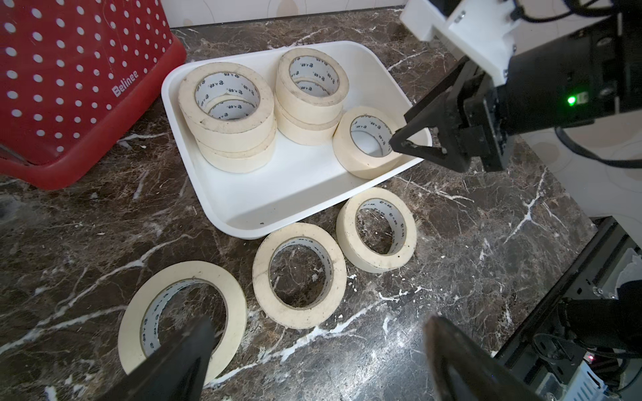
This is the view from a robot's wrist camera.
**Camera-to-pixel 70,161 range?**
Maybe 253 mm.

**Need depth of pixel 378,64 from the camera.**
Close to 403 mm.

**Let me know whether pixel 404,276 is farther from the camera than 600 mm.**
Nope.

**Report the point-to-point distance between pixel 131,294 and pixel 356,299.**
273 mm

**What's the camera's distance to pixel 356,299?**
Depth: 312 mm.

**What's the depth to pixel 207,226?**
The camera is 301 mm from pixel 207,226.

**Checking: how far is pixel 548,202 from my camera right now?**
I'd estimate 481 mm.

**So how far away from us is pixel 131,294 in this picture?**
Roughly 255 mm from the viewpoint.

